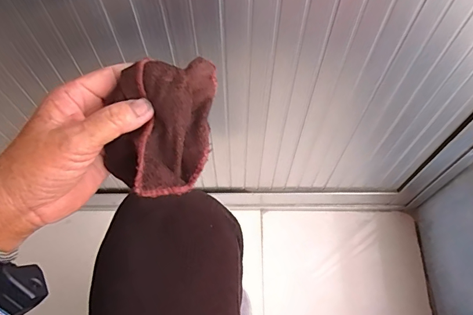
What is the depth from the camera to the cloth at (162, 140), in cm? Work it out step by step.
Opposite edges: (152, 59), (152, 197)
Physical size across the view ≈ 10.8 cm
Size in the image = 197 - 59 = 138 px
Focal length ≈ 380 px
Distance = focal length · physical size / size in the image = 380 · 10.8 / 138 = 29.7 cm
